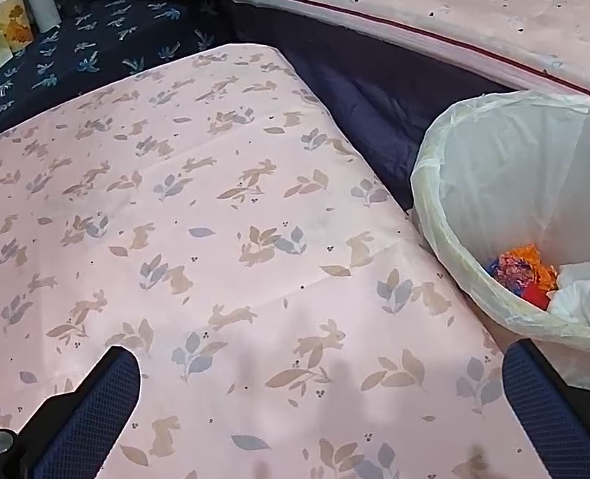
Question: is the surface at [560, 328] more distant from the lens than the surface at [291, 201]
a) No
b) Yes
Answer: a

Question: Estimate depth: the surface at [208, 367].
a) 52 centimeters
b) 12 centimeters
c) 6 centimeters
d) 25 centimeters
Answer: d

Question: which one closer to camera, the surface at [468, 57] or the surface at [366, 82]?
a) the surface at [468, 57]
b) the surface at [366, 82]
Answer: a

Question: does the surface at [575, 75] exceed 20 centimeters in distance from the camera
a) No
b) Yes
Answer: b

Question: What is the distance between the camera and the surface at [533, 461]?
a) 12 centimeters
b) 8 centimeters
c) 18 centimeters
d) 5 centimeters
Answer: c

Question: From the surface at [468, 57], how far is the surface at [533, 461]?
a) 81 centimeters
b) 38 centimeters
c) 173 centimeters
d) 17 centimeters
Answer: b

